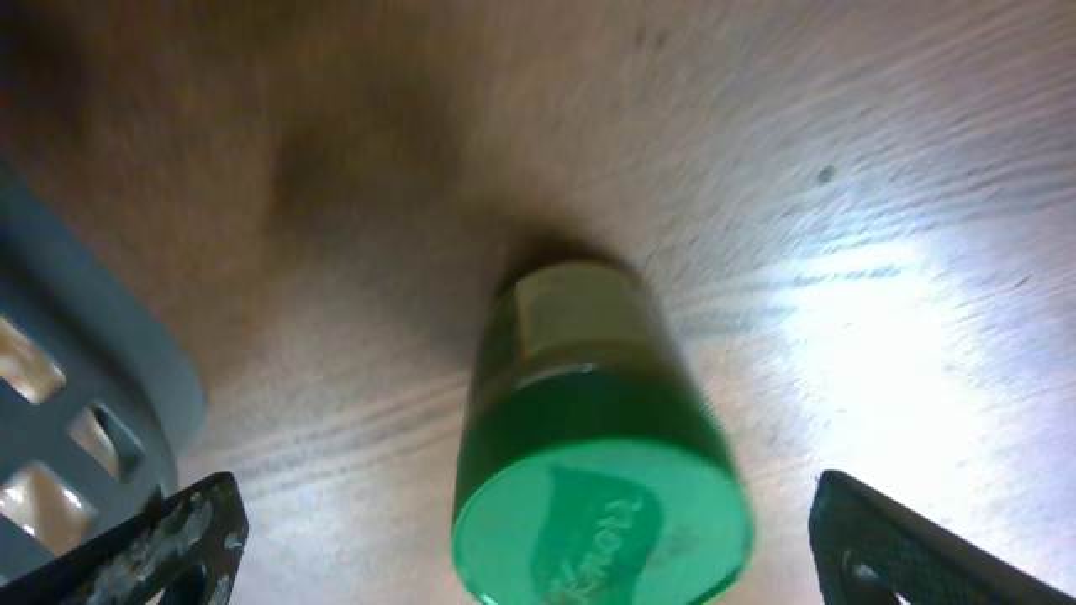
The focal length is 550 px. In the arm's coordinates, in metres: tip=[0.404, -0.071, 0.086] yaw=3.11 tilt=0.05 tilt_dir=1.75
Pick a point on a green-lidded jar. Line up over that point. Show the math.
Green-lidded jar: pixel (602, 520)
Where the gripper would land: (531, 429)
Offset right in the picture ≈ 0.015 m
Offset up in the picture ≈ -0.019 m
Picture right, in the arm's axes = (cos(yaw), sin(yaw)) = (cos(3.11), sin(3.11)) = (-1.000, 0.032)
Picture up, in the arm's axes = (-sin(yaw), cos(yaw)) = (-0.032, -1.000)
Move = offset right × picture right + offset up × picture up = 0.015 × (-1.000, 0.032) + (-0.019) × (-0.032, -1.000) = (-0.014, 0.019) m
Target = tip + move = (0.404, -0.071) + (-0.014, 0.019) = (0.390, -0.052) m
Length of the move = √((-0.014)² + 0.019²) = 0.024 m
Lined up before moving (within 0.02 m)? 0.024 ≥ 0.02, so no
